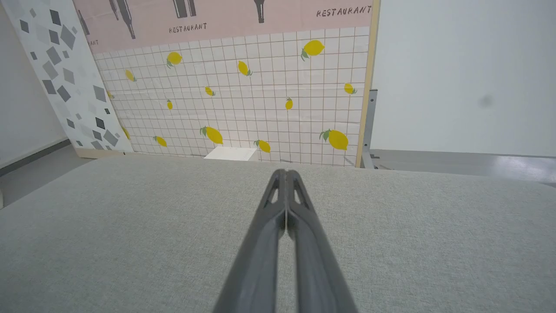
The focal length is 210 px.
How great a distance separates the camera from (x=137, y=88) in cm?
104.2

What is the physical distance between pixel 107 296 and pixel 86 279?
4.5cm

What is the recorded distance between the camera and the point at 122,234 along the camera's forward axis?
0.30 m

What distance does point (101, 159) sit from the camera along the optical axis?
58.6 cm

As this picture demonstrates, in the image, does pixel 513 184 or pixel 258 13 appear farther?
pixel 258 13

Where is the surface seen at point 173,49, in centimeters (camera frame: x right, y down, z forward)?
(-44.3, -45.0, 90.1)

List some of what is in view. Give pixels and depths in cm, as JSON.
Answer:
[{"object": "table", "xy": [130, 226], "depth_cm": 31.0}]

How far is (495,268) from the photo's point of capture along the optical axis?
0.21 meters

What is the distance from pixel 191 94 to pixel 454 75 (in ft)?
3.64

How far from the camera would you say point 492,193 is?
0.32 m

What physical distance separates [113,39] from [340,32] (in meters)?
0.99

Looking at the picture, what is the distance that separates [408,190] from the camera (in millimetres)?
342

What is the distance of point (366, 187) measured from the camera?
0.36 meters

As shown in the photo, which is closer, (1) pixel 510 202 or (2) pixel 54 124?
(1) pixel 510 202

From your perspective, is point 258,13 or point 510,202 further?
point 258,13

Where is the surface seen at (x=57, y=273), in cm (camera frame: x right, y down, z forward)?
(-27.0, 14.3, 24.8)

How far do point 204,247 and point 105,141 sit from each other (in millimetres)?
1424

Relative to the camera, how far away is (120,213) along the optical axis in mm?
337
